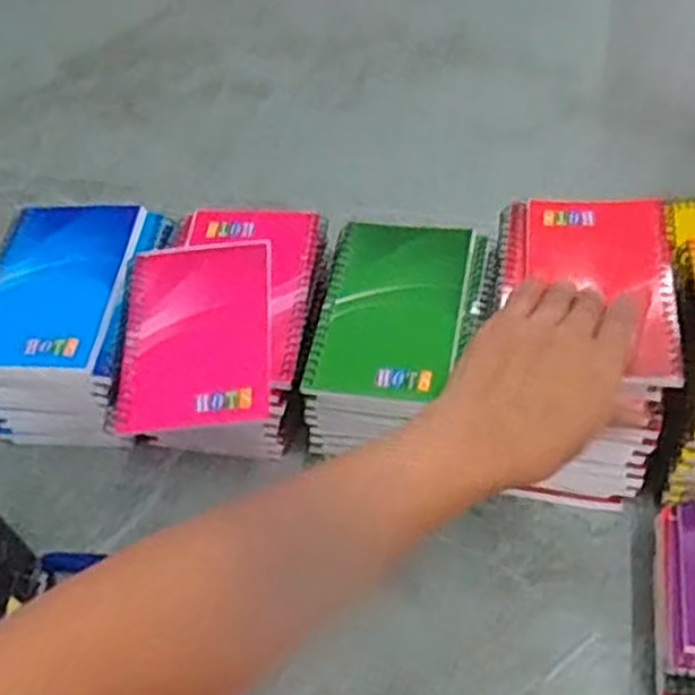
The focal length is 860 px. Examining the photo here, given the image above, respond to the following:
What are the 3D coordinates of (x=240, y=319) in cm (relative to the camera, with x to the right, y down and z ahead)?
(-6.1, -1.6, 50.7)

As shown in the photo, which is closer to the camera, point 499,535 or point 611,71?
point 499,535

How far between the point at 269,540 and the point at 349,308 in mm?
226

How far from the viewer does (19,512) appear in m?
0.56

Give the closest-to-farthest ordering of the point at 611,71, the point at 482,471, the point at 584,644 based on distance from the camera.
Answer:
the point at 482,471, the point at 584,644, the point at 611,71

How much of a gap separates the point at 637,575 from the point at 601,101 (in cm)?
45.6

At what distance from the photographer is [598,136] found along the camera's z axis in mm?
736

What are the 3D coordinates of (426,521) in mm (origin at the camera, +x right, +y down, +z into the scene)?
(31, 69, 339)

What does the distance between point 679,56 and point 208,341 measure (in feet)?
1.84

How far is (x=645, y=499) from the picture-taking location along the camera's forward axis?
50.9 centimetres

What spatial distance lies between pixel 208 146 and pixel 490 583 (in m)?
0.46

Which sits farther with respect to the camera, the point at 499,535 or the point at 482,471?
the point at 499,535

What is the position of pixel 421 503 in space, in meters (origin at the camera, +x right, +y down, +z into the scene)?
(0.029, 0.061, 0.333)

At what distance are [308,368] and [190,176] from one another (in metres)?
0.31

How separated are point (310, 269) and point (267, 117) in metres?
0.29

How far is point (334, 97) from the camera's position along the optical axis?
2.588ft

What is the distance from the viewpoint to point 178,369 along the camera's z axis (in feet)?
1.58

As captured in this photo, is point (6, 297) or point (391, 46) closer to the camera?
point (6, 297)

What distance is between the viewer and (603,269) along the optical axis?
1.557 ft

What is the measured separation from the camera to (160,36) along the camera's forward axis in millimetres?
877

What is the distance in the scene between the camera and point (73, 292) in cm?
54.2

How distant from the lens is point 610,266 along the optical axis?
476 mm

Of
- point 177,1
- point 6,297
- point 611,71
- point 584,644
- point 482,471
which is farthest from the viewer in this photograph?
point 177,1
